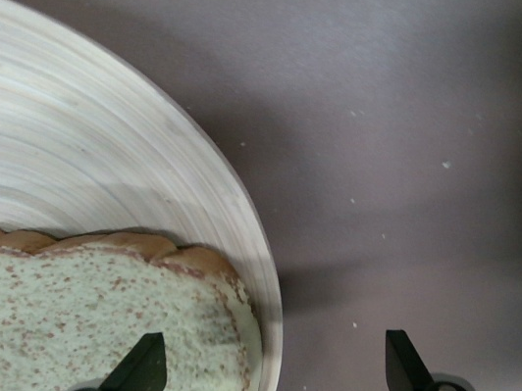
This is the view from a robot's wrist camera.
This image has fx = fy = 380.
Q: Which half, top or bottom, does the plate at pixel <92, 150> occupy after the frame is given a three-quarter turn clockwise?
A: Bottom.
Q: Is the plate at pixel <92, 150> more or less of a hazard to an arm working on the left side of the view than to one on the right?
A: More.
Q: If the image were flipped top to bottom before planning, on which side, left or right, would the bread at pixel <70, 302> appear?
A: Left.
